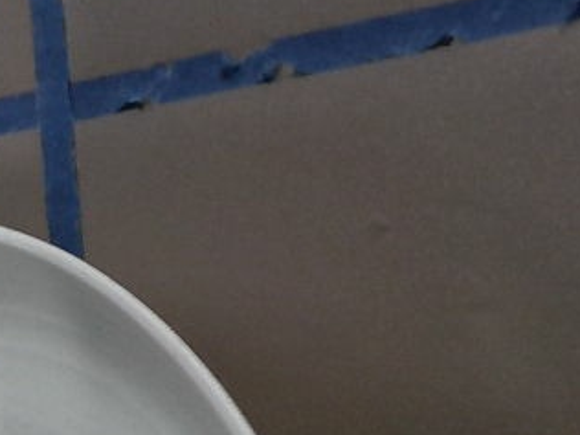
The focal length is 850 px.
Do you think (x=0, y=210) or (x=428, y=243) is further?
(x=0, y=210)

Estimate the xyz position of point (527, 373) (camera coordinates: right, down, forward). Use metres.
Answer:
(0.049, 0.032, 0.173)

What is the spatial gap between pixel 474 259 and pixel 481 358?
0.068 ft

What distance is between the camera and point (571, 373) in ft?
0.560

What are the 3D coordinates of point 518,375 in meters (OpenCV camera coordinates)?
(0.047, 0.033, 0.174)

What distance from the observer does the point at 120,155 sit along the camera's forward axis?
0.680 feet

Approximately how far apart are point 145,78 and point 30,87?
33 millimetres

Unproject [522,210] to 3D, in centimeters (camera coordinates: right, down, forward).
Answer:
(4.8, -0.1, 17.7)

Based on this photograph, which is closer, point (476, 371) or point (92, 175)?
point (476, 371)

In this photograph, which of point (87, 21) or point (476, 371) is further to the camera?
point (87, 21)

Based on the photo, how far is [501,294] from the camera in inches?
6.95

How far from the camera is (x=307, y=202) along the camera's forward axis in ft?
0.627

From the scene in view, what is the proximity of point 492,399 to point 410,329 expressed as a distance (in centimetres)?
2.2

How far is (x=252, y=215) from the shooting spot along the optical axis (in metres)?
0.195

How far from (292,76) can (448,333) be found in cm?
6.7

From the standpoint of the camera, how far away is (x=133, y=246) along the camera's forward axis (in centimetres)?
20.4

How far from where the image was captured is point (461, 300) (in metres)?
0.179

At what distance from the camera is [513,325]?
6.89 inches

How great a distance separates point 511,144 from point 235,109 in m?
0.062

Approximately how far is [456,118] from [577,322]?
0.049 m

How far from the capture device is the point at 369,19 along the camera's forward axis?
0.191 m
